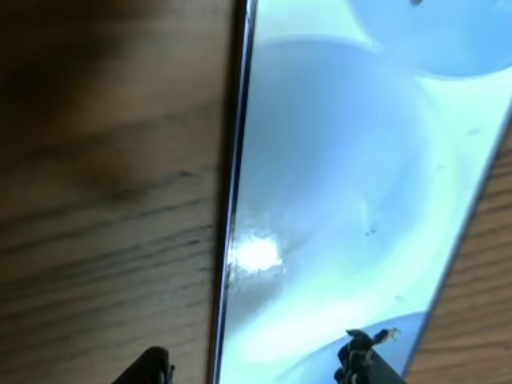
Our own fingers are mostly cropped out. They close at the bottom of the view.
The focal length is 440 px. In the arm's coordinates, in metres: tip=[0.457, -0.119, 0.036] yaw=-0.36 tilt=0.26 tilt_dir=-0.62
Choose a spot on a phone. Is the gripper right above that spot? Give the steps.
Phone: pixel (391, 54)
Where the gripper would land: (208, 268)
Offset right in the picture ~ 0.040 m
Offset up in the picture ~ 0.060 m
Picture right, in the arm's axes = (cos(yaw), sin(yaw)) = (cos(-0.36), sin(-0.36)) = (0.936, -0.352)
Picture up, in the arm's axes = (-sin(yaw), cos(yaw)) = (0.352, 0.936)
Move = offset right * picture right + offset up * picture up = 0.040 * (0.936, -0.352) + 0.060 * (0.352, 0.936) = (0.059, 0.042) m
New position = tip + move = (0.457, -0.119) + (0.059, 0.042) = (0.516, -0.077) m
Distance to move = sqrt(0.059**2 + 0.042**2) = 0.072 m
Lined up (within 0.02 m)? 0.072 >= 0.02, so no
